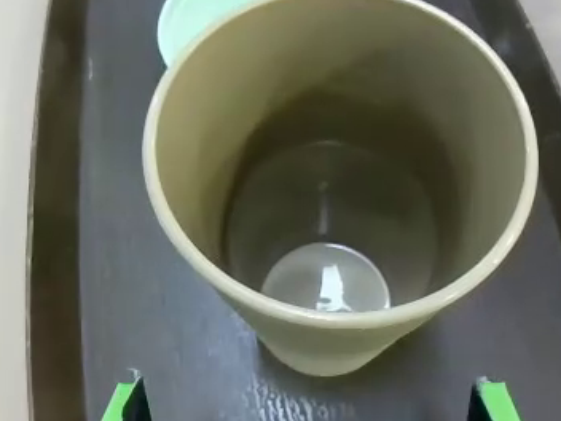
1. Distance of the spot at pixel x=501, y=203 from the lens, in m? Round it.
That's 0.13 m.
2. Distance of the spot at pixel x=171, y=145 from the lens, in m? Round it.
That's 0.14 m.
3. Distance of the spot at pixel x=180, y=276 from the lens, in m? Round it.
That's 0.28 m.
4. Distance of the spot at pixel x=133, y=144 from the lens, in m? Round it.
That's 0.31 m.
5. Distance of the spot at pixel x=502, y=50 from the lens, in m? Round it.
That's 0.31 m.
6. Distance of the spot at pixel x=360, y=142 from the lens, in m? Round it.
That's 0.20 m.
